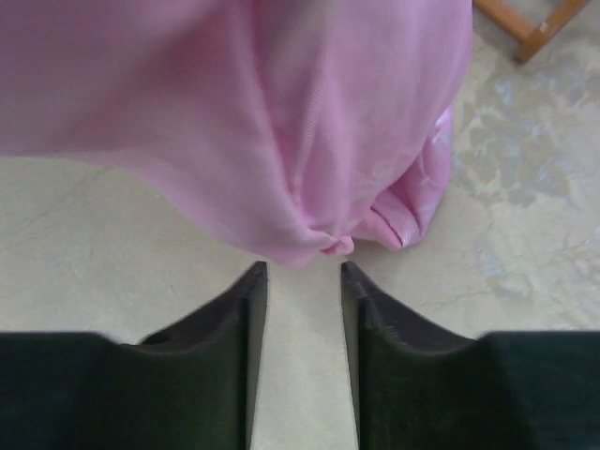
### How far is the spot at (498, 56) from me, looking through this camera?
Measured from the camera, the spot at (498, 56) is 0.279 m away.

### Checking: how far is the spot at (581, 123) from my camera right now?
The camera is separated from the spot at (581, 123) by 0.268 m.

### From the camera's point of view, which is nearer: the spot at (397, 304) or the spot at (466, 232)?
Comparing how far the spot at (397, 304) and the spot at (466, 232) are from the camera, the nearer is the spot at (397, 304).

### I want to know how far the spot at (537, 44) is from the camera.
The distance from the camera to the spot at (537, 44) is 0.252 m.

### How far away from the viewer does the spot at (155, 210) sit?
The scene depth at the spot at (155, 210) is 0.256 m.

